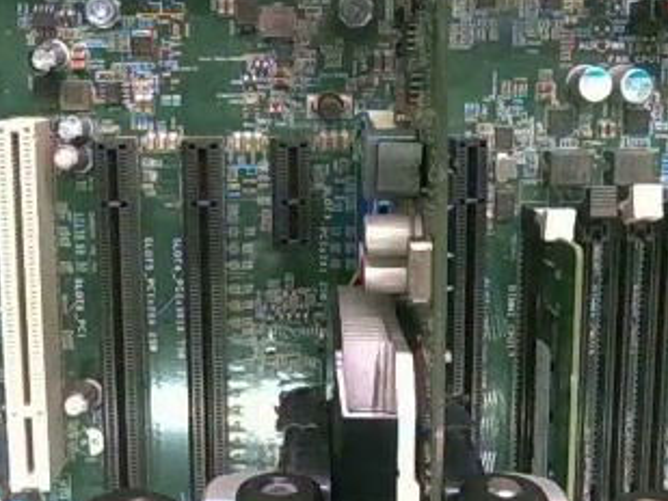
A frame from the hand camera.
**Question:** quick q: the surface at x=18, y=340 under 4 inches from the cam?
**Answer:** no

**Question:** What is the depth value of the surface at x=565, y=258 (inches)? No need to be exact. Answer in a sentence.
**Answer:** In camera coordinates, the surface at x=565, y=258 has a depth of 7 inches.

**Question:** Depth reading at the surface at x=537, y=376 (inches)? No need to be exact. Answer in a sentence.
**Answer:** The camera sees the surface at x=537, y=376 at a depth of 8 inches.

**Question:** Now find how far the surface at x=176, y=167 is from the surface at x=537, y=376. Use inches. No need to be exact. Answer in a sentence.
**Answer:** From the surface at x=537, y=376 to the surface at x=176, y=167 it is 4 inches.

